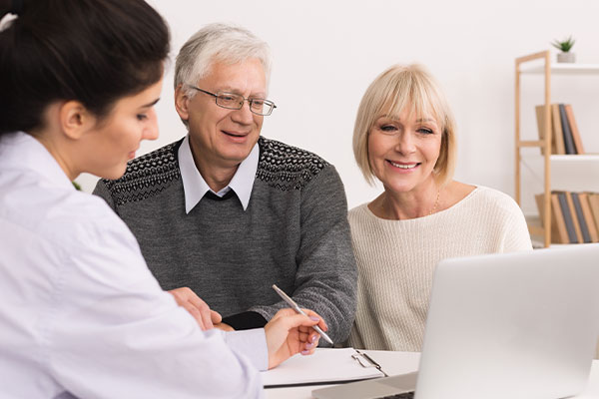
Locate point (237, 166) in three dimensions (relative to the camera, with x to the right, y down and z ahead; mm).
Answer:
(-179, -96, 1970)

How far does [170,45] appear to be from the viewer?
1.01 meters

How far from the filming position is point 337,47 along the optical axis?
389 centimetres

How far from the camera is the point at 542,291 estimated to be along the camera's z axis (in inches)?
42.5

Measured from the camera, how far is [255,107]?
6.18ft

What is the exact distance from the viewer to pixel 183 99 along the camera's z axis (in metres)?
1.95

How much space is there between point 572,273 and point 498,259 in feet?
0.54

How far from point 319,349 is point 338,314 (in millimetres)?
167

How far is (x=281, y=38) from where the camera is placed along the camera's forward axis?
12.6 feet

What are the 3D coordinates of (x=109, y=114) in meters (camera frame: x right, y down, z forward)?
(-0.26, -0.12, 0.95)

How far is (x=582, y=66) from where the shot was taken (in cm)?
374

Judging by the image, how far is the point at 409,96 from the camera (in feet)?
6.46

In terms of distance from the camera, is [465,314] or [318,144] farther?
[318,144]

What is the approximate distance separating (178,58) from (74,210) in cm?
119

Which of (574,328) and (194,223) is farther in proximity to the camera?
(194,223)

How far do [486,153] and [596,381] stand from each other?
2.85m

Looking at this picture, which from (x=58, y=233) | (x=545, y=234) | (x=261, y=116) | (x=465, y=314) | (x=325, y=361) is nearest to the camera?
(x=58, y=233)

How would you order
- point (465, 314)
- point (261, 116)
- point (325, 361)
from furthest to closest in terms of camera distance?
1. point (261, 116)
2. point (325, 361)
3. point (465, 314)

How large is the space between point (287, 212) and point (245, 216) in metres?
0.13

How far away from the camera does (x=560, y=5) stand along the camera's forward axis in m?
4.07

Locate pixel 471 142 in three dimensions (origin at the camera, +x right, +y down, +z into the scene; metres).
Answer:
(1.01, -0.34, 4.05)

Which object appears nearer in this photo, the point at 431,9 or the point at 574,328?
the point at 574,328

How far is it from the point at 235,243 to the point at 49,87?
107cm
